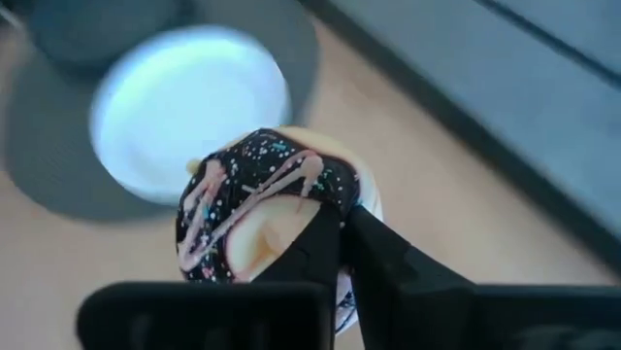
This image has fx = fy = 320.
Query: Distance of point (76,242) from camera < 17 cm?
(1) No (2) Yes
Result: 1
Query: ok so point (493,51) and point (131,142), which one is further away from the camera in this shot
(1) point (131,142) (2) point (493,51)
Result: 2
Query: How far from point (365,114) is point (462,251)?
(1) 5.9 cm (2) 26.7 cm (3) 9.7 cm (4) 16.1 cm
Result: 4
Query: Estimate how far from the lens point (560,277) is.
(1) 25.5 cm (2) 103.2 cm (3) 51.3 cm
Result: 1
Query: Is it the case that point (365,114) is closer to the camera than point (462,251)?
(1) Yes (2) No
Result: 2
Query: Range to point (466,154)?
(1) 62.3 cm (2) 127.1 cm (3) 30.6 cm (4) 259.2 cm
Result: 3
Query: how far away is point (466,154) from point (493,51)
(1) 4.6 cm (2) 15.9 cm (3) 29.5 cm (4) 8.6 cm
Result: 2
